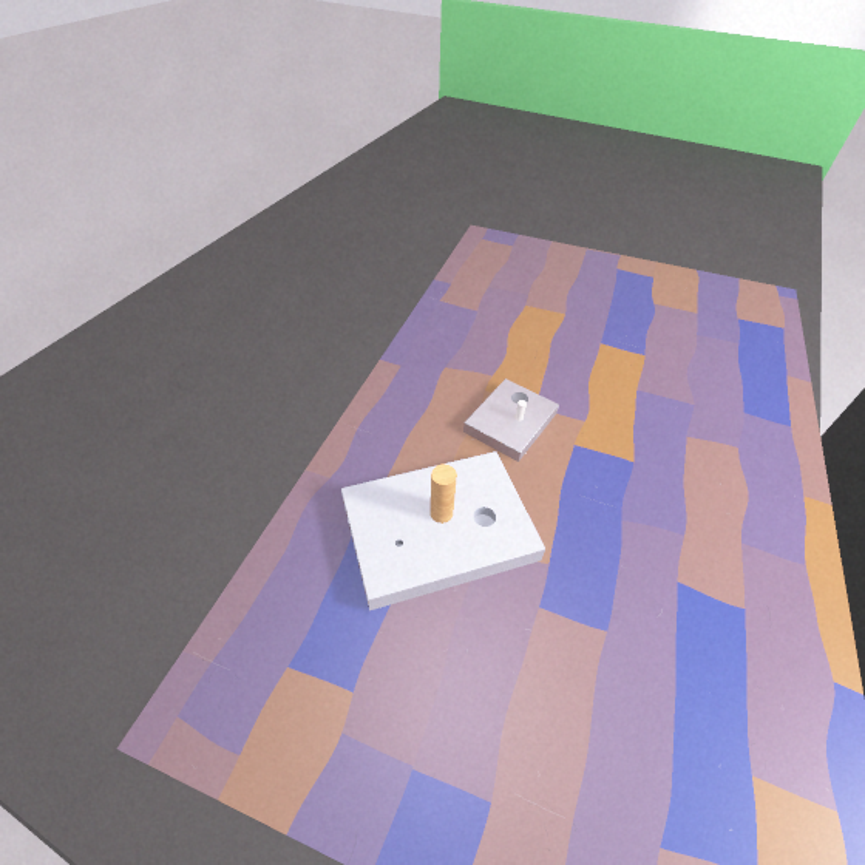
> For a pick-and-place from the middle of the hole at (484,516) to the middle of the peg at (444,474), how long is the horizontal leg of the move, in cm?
3.0
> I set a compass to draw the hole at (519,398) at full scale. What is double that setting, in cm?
1.5
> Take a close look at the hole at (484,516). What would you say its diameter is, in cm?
1.6
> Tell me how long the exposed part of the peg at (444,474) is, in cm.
4.5
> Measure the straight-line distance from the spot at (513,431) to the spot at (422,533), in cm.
12.0
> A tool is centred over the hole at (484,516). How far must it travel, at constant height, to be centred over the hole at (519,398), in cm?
12.6
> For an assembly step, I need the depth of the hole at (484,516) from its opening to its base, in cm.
1.0
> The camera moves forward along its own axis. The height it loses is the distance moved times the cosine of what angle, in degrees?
41
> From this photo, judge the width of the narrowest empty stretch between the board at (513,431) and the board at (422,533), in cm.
1.4
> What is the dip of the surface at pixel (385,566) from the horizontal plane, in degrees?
0
